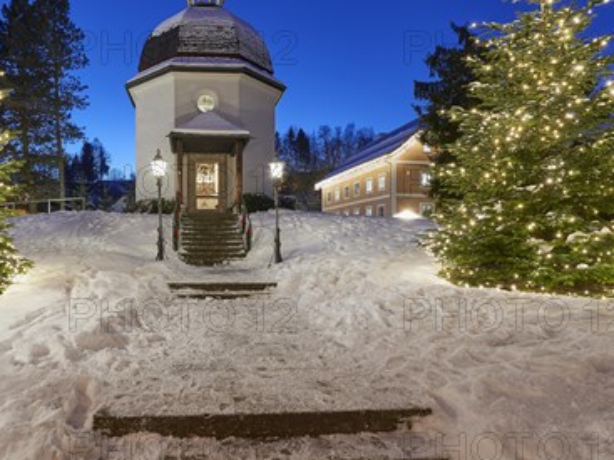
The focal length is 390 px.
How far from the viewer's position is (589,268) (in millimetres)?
8275

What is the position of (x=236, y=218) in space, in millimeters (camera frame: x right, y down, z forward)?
(-2976, -478, 15608)

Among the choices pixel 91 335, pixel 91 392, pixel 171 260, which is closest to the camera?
pixel 91 392

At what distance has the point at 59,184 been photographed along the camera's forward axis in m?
26.8

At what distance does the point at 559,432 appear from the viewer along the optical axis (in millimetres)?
4201

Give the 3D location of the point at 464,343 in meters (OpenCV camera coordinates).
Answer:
(2.13, 1.62, 6.12)

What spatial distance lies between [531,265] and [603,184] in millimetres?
2116

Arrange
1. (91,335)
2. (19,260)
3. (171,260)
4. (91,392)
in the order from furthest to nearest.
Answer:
1. (171,260)
2. (19,260)
3. (91,335)
4. (91,392)

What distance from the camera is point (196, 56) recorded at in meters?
19.6

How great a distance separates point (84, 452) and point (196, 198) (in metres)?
17.0

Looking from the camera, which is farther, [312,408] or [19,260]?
[19,260]

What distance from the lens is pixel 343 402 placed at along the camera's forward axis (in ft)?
14.9

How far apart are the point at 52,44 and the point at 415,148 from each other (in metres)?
27.8

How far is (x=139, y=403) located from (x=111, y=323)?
2.65 metres

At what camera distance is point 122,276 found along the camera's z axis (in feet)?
27.9

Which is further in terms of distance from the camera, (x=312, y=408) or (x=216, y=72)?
(x=216, y=72)

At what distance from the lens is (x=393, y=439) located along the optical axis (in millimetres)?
4262

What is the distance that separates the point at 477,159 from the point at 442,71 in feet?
38.1

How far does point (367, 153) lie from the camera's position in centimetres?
3864

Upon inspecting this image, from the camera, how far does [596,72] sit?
30.3 ft

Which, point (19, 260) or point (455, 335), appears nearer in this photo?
point (455, 335)

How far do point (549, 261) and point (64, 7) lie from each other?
34.6 m

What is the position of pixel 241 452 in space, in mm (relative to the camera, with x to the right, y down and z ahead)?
(-661, 2147, 3733)
